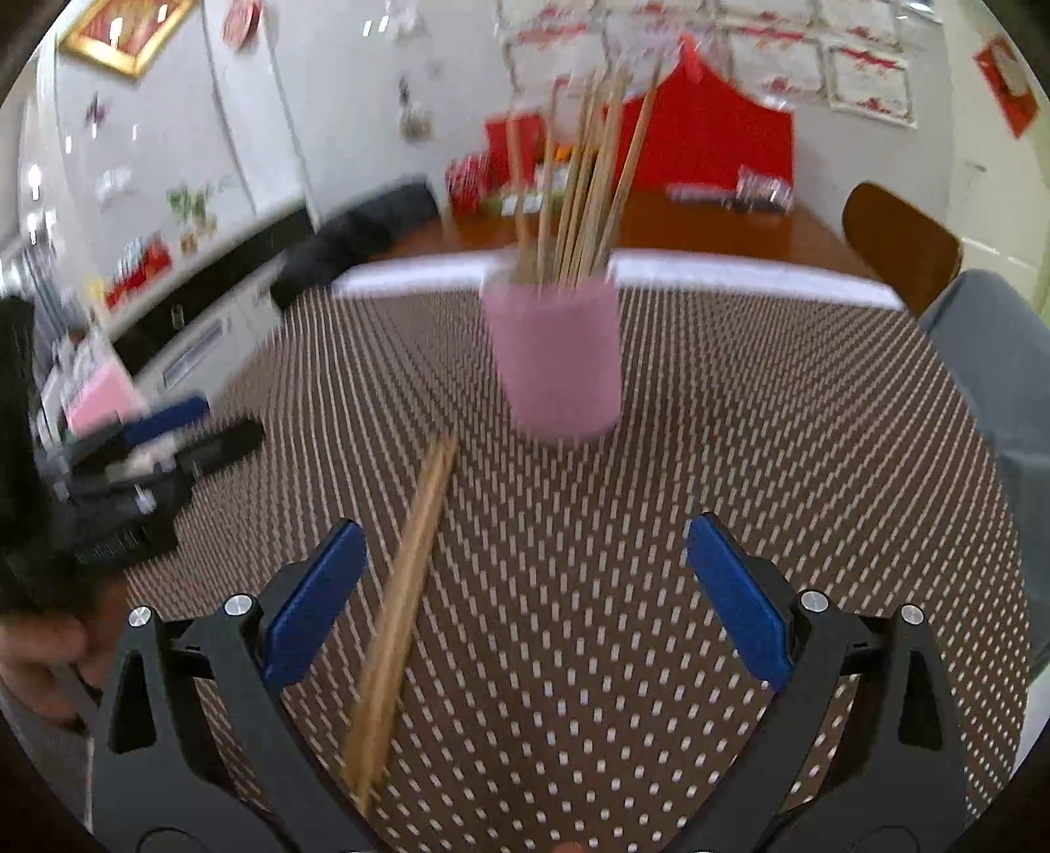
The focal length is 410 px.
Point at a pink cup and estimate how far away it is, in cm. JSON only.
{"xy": [556, 338], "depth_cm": 21.8}
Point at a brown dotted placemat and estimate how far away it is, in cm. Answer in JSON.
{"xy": [577, 697], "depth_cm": 15.0}
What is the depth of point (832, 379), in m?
0.260
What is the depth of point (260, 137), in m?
1.014
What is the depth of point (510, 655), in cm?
17.1
